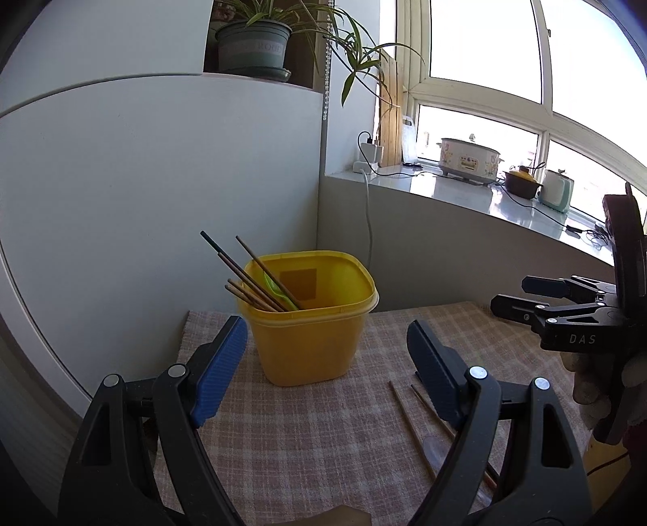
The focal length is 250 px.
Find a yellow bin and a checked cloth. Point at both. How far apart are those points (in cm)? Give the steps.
Yellow bin: pixel (311, 335), depth ≈ 23.0 cm
Checked cloth: pixel (316, 429), depth ≈ 23.4 cm
Difference in the image plane ≈ 12.1 cm
Depth difference = 23.4 - 23.0 = 0.4 cm
Distance = √(difference in the image plane² + depth difference²) = √(12.1² + 0.4²) = 12.1 cm
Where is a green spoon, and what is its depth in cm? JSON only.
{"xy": [277, 289], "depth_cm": 29.7}
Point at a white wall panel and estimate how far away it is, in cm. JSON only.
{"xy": [140, 194], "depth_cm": 24.0}
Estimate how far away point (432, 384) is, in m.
0.071
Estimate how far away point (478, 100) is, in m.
0.801
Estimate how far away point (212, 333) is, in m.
0.351
